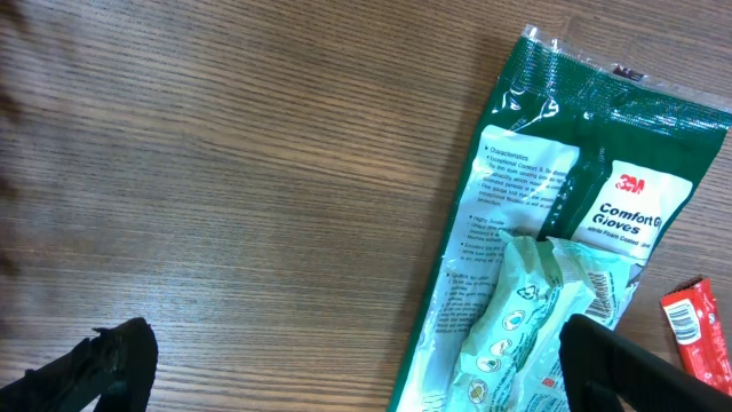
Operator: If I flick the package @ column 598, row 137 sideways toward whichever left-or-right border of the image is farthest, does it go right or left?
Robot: Left
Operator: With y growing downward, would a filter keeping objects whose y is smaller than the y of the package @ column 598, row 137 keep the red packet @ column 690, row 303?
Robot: No
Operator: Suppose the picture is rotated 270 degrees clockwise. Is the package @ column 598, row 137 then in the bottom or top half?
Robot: Top
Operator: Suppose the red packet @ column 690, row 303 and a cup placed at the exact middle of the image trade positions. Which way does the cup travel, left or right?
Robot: Right
